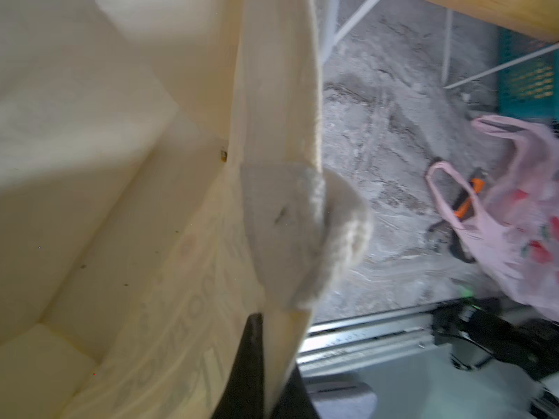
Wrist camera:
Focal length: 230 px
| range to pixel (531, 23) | 29.0 cm. |
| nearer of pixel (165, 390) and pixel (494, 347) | Pixel (165, 390). |
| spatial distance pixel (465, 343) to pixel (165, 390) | 59.7 cm. |
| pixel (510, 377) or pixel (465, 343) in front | Pixel (465, 343). |
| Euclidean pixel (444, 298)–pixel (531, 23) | 45.4 cm. |
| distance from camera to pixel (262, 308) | 7.5 cm. |
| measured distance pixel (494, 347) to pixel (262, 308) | 59.9 cm. |
